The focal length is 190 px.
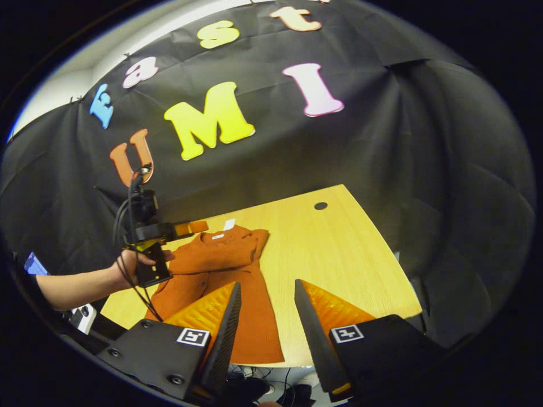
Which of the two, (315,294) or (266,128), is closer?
(315,294)

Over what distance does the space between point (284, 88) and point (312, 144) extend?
29.4cm

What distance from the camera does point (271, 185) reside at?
817 mm

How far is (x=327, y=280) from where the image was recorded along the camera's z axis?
38.7cm

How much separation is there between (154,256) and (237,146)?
1.925 feet

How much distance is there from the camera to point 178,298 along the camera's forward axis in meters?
0.425

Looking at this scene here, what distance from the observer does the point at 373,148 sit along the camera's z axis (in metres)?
0.693

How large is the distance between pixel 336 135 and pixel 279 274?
637 mm

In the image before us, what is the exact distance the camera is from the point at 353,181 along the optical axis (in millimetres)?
785

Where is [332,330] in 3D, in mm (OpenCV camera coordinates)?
(31, 72, 66)

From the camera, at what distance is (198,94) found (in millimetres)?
591

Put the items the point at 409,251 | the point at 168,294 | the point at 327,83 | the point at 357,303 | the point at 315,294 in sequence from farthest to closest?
the point at 409,251 > the point at 327,83 > the point at 168,294 > the point at 357,303 > the point at 315,294

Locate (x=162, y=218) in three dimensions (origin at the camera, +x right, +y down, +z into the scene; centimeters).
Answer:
(-63.2, 9.5, 91.2)

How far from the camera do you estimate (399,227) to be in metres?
0.893

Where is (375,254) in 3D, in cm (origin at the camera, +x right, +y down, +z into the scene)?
(27.2, 14.7, 40.2)

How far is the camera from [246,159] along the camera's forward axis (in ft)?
2.451

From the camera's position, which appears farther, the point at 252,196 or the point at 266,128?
the point at 252,196

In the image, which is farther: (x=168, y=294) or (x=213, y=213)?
(x=213, y=213)

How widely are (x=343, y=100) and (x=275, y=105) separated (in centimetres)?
28.6

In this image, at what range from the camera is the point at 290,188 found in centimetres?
82.3

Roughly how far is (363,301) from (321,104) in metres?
0.757

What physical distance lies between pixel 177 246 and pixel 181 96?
2.592 feet

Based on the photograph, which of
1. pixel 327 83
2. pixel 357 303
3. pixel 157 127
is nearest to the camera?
pixel 357 303
